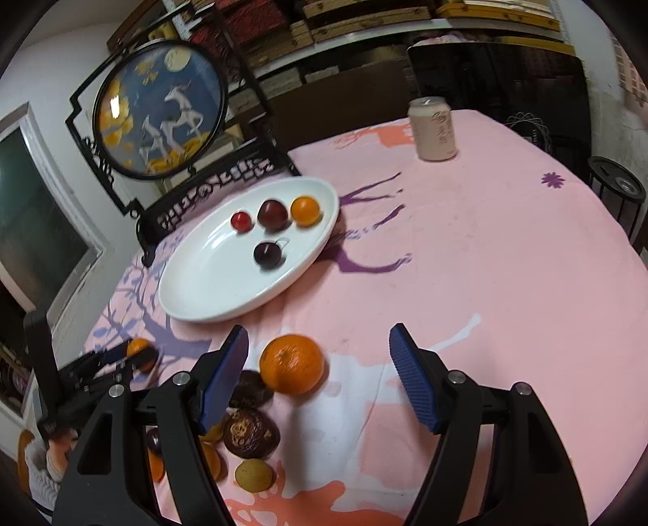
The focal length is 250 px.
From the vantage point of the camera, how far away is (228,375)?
0.296 ft

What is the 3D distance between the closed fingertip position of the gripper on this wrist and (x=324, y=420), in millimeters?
67

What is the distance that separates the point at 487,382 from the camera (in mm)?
115

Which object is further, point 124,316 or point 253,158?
point 253,158

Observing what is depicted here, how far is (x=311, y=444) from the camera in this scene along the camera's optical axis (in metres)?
0.131

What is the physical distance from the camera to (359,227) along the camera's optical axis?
0.267 metres

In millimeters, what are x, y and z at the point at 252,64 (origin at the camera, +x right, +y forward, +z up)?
(-311, 837, 918)

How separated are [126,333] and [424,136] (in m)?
0.548

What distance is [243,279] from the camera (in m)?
0.271

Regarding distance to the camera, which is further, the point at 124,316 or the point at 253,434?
the point at 124,316

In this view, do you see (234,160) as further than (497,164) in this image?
Yes

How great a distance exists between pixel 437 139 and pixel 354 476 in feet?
1.237

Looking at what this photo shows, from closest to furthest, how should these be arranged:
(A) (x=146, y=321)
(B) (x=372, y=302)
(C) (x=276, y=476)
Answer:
(C) (x=276, y=476) < (B) (x=372, y=302) < (A) (x=146, y=321)

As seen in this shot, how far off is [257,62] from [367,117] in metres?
0.573

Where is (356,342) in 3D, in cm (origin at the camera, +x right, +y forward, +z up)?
(2.6, 17.5, -5.7)

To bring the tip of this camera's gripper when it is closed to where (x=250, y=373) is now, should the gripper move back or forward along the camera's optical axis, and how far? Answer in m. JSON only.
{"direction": "forward", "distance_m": 0.026}

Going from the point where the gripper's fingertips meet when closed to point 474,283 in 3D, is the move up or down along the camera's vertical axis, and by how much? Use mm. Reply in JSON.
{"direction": "up", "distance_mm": 22}

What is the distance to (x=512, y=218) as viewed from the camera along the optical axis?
188 mm

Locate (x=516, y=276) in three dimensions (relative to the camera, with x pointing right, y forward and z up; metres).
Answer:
(0.154, 0.151, -0.009)

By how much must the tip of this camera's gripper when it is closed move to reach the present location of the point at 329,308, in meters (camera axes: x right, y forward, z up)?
(0.006, 0.078, 0.000)

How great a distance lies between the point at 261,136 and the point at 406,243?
378 millimetres

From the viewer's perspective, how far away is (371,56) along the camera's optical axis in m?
0.804

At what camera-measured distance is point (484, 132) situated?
32.9 cm

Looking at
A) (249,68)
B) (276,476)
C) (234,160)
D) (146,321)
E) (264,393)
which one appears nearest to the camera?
(276,476)

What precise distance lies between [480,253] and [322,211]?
183 millimetres

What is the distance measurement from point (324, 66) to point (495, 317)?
121.1cm

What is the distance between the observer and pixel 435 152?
304mm
